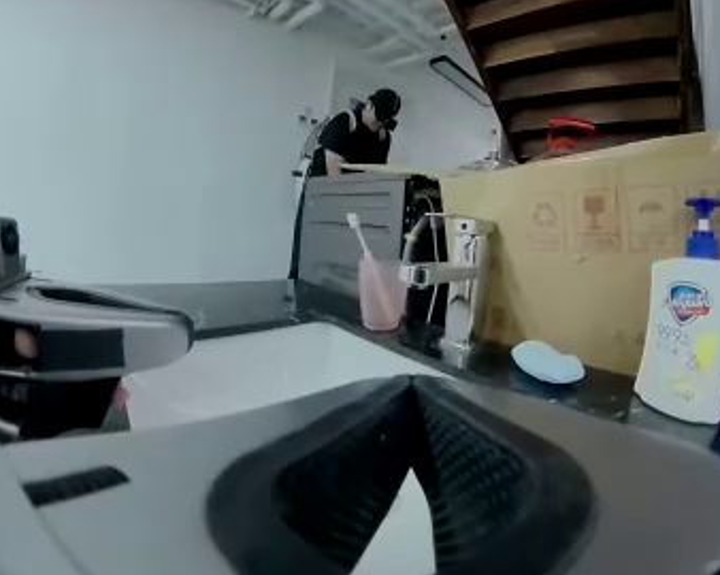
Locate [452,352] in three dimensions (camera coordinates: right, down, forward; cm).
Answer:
(11.6, 8.6, 40.6)

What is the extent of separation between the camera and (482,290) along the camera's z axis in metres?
0.402

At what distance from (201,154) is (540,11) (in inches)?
92.41

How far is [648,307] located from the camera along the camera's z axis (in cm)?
26.6

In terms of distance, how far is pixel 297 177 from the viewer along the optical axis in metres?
2.527

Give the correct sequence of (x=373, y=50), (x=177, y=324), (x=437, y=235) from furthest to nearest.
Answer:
(x=373, y=50)
(x=437, y=235)
(x=177, y=324)

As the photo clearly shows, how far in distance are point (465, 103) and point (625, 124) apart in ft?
8.316

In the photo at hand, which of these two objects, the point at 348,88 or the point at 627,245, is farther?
the point at 348,88

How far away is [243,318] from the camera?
0.502 m

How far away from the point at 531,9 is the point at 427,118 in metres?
2.163

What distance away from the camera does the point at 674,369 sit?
212 mm

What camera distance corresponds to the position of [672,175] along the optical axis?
8.32 inches

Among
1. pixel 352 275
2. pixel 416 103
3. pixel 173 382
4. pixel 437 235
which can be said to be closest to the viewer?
pixel 173 382

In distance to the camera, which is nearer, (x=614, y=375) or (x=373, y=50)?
(x=614, y=375)

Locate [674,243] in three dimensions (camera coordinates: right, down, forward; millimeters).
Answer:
(307, -28, 228)

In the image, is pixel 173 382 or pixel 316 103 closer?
pixel 173 382

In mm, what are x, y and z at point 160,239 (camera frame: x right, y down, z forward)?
(-1326, -268, 2008)

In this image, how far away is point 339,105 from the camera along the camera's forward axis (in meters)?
2.627

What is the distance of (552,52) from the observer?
1342 millimetres

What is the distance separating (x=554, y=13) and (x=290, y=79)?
2.035 metres

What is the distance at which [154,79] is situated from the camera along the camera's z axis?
1717mm

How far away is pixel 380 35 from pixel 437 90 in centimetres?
112.5

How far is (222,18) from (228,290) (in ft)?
7.940
